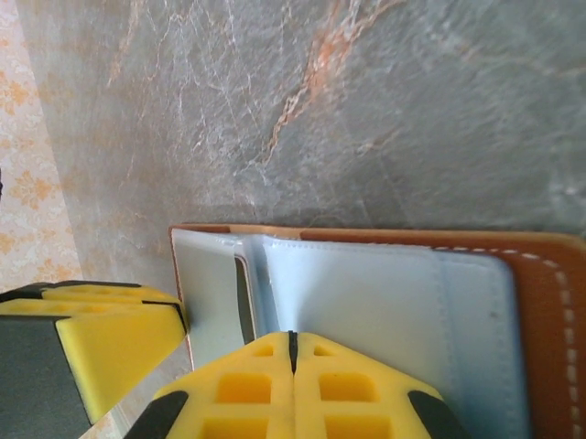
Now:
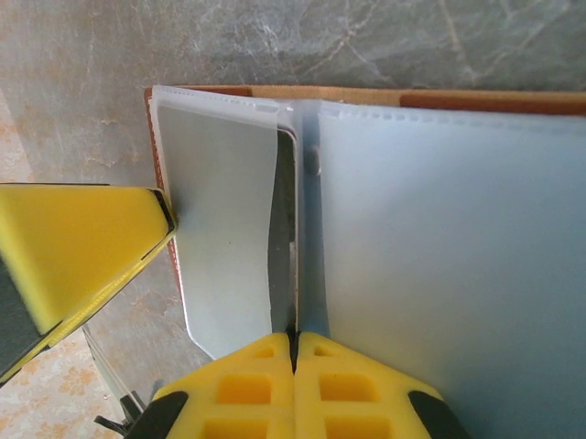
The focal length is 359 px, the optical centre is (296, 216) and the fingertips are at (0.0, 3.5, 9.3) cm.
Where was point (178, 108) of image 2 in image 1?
[184, 244]
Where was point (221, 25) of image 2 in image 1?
[224, 188]
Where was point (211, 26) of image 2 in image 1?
[217, 186]
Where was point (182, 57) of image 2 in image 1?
[198, 196]
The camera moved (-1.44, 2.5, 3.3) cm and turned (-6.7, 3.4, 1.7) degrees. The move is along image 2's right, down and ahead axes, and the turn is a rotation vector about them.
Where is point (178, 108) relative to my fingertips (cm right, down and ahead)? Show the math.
In image 1: (184, 244)
Lens distortion: small
Without the rotation = (184, 244) rotated by (6.7, -3.4, -1.7) degrees = (161, 206)
Disparity in y = 206 - 108 = 98 px
Pixels from centre = 206 - 216 = -10 px
Depth = (focal length * move down - pixels from centre * move ahead) / disparity = (359 * 2.5 - (-10) * 3.3) / 98 = (897.5 - (-33)) / 98 = 930.5 / 98 = 9.5 cm
Right of the camera = (x - centre x) * depth / focal length = (178 - 296) * 9.5 / 359 = -3.1 cm
Down from the camera = (y - centre y) * depth / focal length = (108 - 216) * 9.5 / 359 = -2.9 cm
From the fingertips = (right, down, depth) - fingertips = (-3.1, -2.9, 9.5) - (0.0, 3.5, 9.3) = (-3.1, -6.4, 0.2) cm
Between the fingers? no
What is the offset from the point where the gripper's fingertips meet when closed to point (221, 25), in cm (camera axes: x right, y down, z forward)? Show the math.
In image 1: (224, 188)
Lens distortion: small
Without the rotation = (224, 188) rotated by (6.7, -3.4, -1.7) degrees = (199, 147)
Disparity in y = 147 - 25 = 122 px
Pixels from centre = 147 - 216 = -69 px
Depth = (focal length * move down - pixels from centre * move ahead) / disparity = (359 * 2.5 - (-69) * 3.3) / 122 = (897.5 - (-227.7)) / 122 = 1125.2 / 122 = 9.2 cm
Right of the camera = (x - centre x) * depth / focal length = (221 - 296) * 9.2 / 359 = -1.9 cm
Down from the camera = (y - centre y) * depth / focal length = (25 - 216) * 9.2 / 359 = -4.9 cm
From the fingertips = (right, down, depth) - fingertips = (-1.9, -4.9, 9.2) - (0.0, 3.5, 9.3) = (-1.9, -8.4, -0.1) cm
Between the fingers? no
